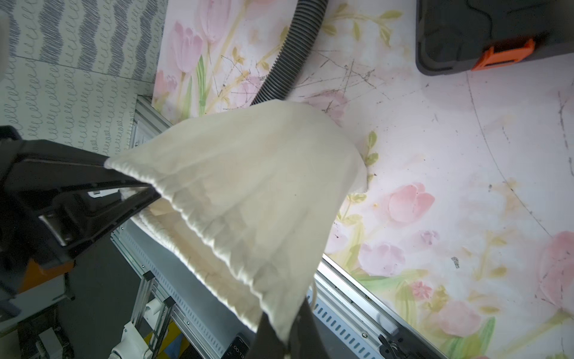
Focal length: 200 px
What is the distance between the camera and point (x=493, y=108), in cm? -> 26
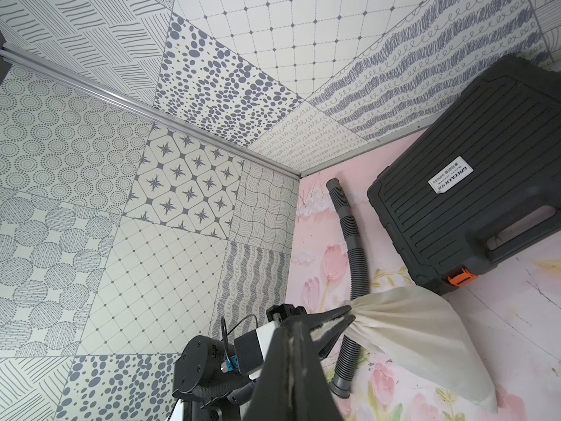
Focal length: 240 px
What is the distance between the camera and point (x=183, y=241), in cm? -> 81
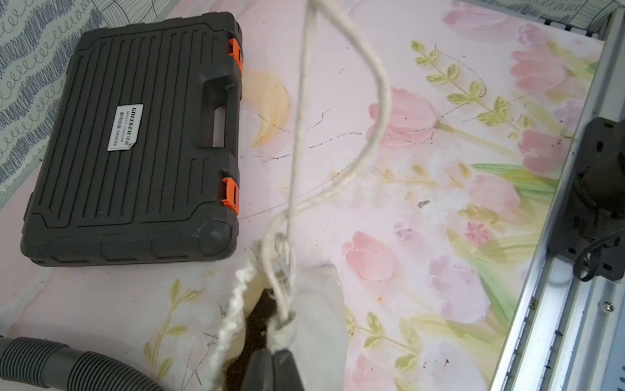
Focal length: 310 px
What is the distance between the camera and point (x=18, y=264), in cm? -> 41
